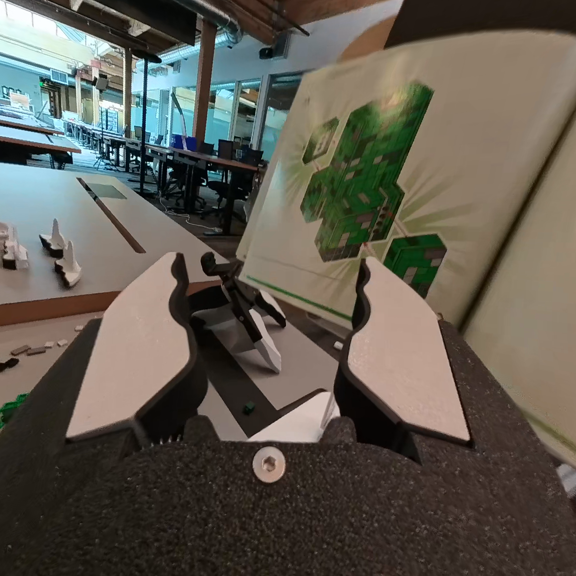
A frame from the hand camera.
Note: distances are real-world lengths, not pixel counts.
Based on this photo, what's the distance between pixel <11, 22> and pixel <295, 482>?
Approx. 7865 millimetres.
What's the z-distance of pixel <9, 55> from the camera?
Approx. 4329 millimetres.
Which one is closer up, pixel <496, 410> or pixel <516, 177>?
Pixel <496, 410>.
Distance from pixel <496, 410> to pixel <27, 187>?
Approx. 1170 millimetres.
